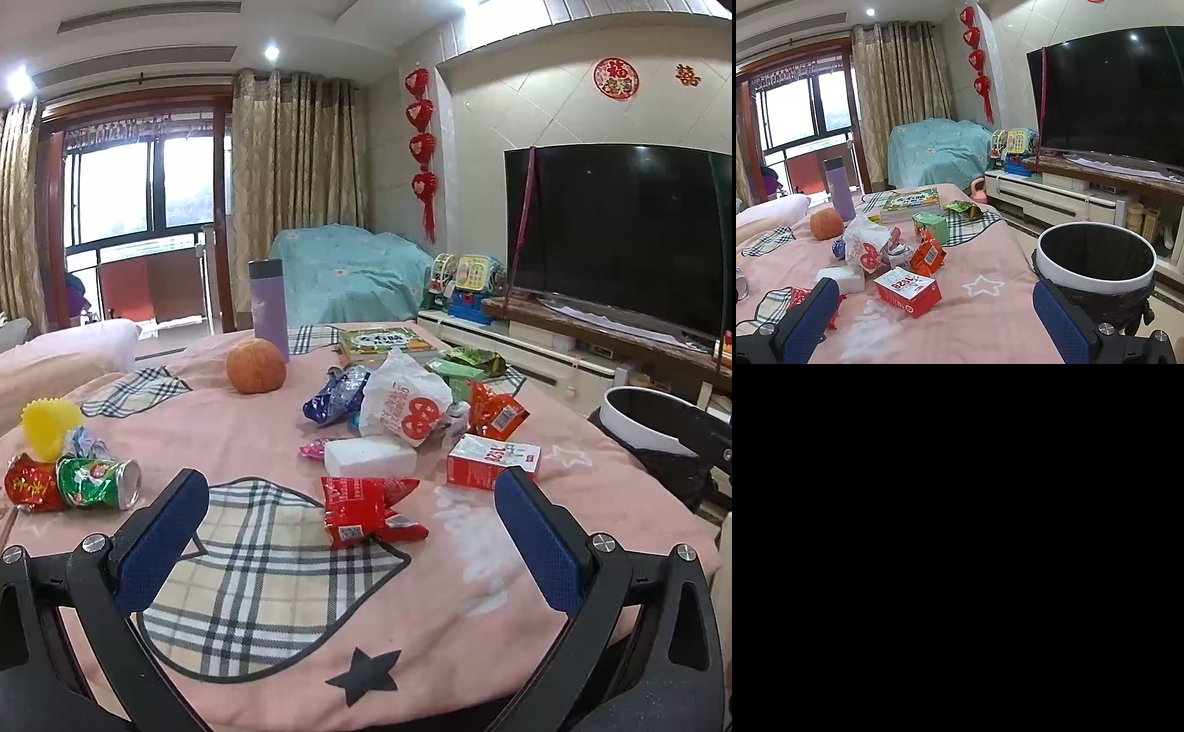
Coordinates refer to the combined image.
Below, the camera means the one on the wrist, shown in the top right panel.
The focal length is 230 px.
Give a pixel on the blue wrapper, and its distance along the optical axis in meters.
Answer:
(838, 248), 0.394 meters

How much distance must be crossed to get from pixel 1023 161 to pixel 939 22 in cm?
233.3

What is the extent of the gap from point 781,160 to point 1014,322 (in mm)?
4181

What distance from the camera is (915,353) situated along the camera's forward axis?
0.190m

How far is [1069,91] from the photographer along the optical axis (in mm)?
1260

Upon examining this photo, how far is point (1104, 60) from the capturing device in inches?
38.35

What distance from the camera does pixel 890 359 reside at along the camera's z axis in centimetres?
17.9

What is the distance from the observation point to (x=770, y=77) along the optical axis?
2.143 metres

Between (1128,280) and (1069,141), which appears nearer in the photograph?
(1128,280)

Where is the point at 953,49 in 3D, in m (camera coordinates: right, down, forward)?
(-0.039, -1.633, 2.515)

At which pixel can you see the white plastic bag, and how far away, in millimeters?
(865, 244), 327 millimeters

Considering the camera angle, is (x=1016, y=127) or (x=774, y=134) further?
(x=774, y=134)

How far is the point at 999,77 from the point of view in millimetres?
1972

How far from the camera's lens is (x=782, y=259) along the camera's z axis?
1.328ft

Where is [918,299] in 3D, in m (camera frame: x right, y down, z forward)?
(-0.047, 0.137, 0.245)

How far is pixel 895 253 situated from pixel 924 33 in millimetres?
3015

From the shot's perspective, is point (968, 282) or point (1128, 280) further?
point (968, 282)

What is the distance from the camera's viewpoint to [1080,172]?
45.04 inches

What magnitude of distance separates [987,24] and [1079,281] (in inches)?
91.80
